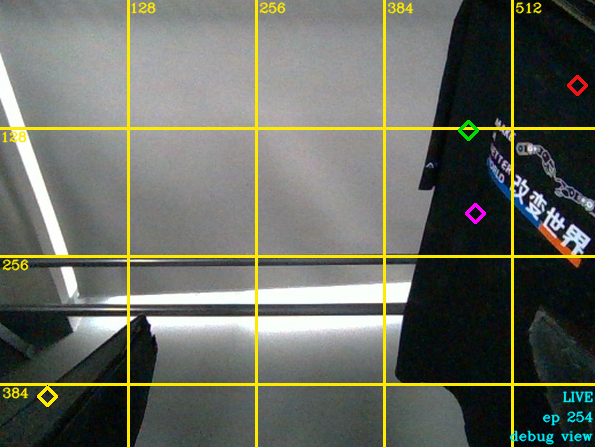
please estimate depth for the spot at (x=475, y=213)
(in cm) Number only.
68.7
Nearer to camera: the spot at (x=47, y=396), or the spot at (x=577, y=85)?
spot at (x=47, y=396)
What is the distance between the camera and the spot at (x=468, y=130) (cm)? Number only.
64.3
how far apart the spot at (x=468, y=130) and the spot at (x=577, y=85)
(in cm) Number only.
18.6
